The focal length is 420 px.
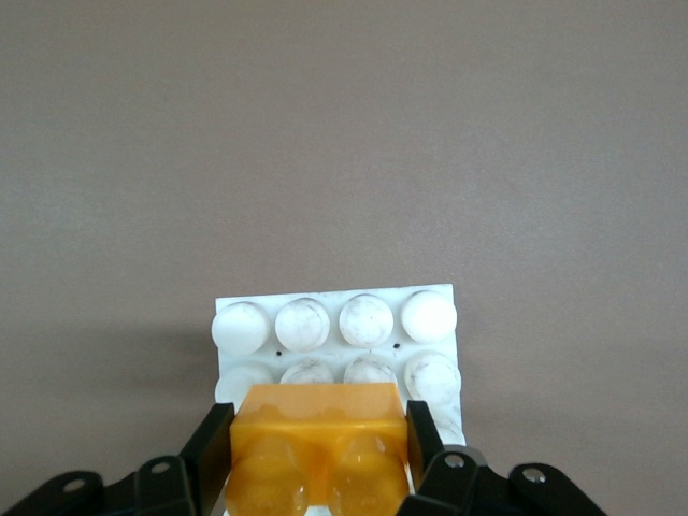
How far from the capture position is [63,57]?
0.772ft

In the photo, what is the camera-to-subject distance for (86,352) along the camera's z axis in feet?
0.748

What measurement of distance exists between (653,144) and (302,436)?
24.2 centimetres

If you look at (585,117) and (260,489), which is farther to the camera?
(585,117)

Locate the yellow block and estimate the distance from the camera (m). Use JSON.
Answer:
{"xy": [323, 414], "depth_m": 0.151}

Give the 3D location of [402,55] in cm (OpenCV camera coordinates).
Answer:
(3.1, -11.7, 23.4)

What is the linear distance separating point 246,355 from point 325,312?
49mm

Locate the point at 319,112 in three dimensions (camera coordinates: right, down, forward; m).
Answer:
(-0.015, -0.084, 0.233)

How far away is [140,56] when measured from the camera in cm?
23.5

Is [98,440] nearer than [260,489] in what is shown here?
No

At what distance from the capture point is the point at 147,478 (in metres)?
0.107

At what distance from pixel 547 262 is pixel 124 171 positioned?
0.241 m

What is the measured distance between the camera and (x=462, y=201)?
23.0 cm

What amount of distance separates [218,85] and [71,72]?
3.33 inches

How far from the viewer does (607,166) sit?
0.231 m

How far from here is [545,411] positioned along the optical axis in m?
0.225

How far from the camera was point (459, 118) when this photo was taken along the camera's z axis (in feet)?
0.762
